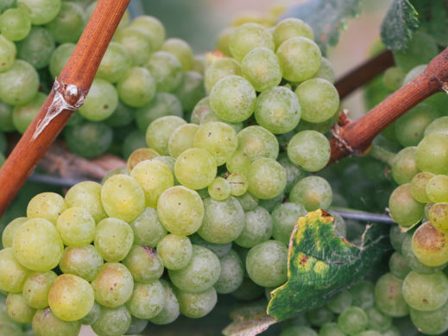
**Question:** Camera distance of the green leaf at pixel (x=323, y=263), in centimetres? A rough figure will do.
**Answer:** Estimated at 26 centimetres.

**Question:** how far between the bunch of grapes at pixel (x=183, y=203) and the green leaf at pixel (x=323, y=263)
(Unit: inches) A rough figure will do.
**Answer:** Roughly 2 inches.

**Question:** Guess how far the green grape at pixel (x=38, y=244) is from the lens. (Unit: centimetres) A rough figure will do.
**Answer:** The green grape at pixel (x=38, y=244) sits about 24 centimetres away.

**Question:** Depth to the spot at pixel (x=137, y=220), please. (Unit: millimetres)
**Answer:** Its depth is about 248 millimetres.

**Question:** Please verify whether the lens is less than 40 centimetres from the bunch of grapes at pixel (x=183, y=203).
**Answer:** yes

